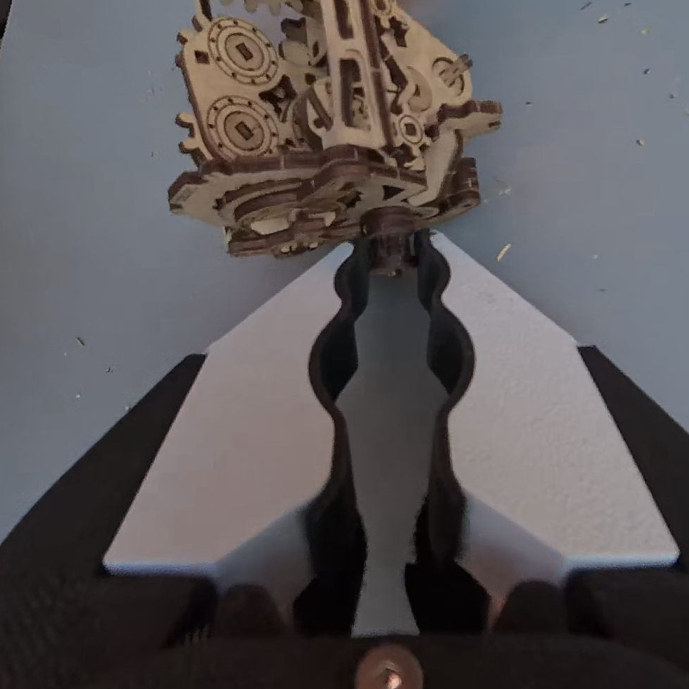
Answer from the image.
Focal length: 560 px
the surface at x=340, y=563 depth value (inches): 6.2
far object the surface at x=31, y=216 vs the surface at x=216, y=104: surface at x=31, y=216
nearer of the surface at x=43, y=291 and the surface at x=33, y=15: surface at x=43, y=291
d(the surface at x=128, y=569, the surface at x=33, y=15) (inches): 11.3
